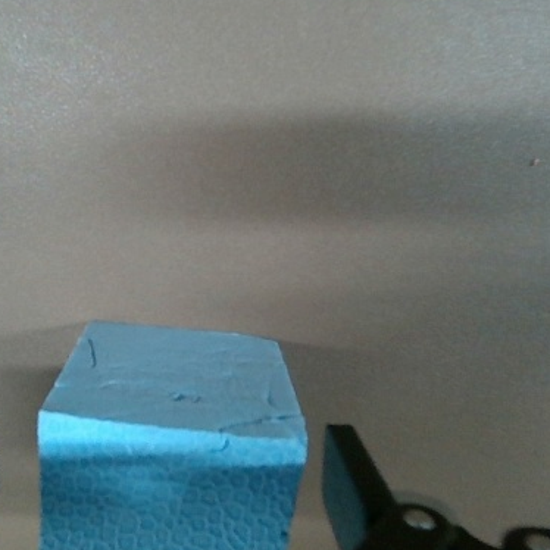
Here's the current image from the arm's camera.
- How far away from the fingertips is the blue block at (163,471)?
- 0.052 m, roughly.
